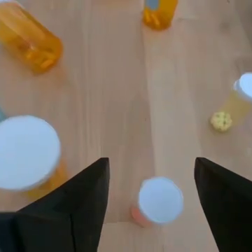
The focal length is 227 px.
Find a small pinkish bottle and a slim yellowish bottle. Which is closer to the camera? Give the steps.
Small pinkish bottle: pixel (158, 200), depth ≈ 12.7 cm
Slim yellowish bottle: pixel (242, 99), depth ≈ 17.8 cm
Comparison: 12.7 < 17.8
Answer: small pinkish bottle
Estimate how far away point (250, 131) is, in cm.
23.0
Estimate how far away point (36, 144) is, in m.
0.13
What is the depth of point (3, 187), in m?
0.12
